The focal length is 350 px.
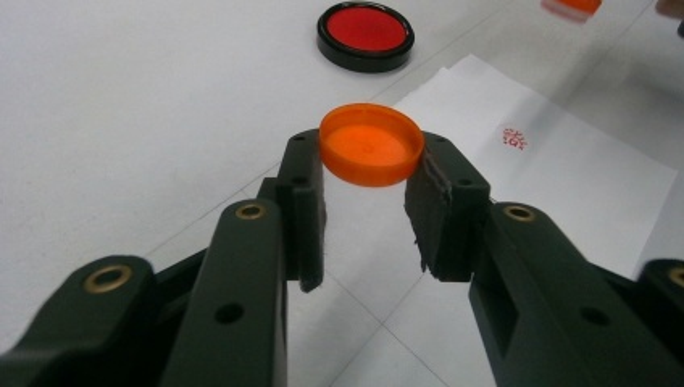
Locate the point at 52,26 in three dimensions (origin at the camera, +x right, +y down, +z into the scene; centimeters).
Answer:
(-19.2, -11.1, 23.0)

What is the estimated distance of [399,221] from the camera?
174 millimetres

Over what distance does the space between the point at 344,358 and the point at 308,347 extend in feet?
0.048

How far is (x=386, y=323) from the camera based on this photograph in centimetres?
14.6

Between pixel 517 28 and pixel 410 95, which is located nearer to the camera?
pixel 410 95

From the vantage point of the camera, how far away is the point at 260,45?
0.242 meters

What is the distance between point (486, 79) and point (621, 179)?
10.5 cm

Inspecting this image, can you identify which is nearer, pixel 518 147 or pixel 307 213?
pixel 307 213

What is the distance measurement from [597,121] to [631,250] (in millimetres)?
99

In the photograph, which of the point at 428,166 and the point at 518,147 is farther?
the point at 518,147

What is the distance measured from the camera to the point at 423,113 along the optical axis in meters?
0.220

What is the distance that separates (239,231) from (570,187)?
0.199 metres

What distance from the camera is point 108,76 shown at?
210mm

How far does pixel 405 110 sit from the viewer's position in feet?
0.721

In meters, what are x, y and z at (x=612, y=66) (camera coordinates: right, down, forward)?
(0.214, -0.101, 0.275)

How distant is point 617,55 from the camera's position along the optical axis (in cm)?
28.5

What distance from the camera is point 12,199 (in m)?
0.159

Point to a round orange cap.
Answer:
(371, 145)
